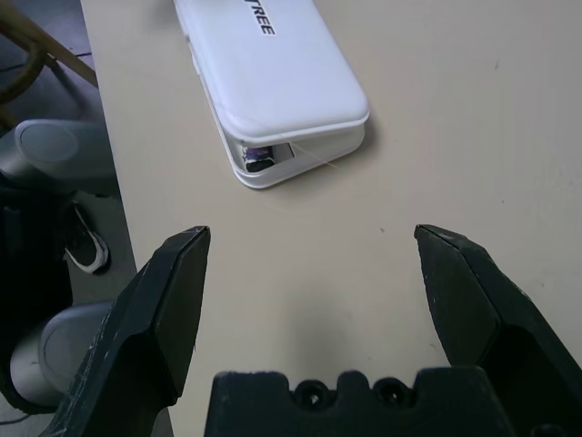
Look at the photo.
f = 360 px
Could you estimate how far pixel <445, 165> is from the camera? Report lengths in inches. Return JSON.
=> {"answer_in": 8.2}
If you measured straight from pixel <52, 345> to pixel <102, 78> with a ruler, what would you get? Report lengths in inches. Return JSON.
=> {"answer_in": 9.3}
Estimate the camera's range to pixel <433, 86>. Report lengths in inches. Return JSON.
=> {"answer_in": 8.9}
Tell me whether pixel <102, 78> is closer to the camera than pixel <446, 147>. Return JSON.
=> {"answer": false}
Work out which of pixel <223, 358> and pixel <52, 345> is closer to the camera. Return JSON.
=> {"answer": "pixel <223, 358>"}
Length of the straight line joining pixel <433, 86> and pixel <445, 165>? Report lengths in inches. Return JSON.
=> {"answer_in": 2.2}
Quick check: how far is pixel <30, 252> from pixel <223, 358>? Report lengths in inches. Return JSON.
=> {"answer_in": 10.8}
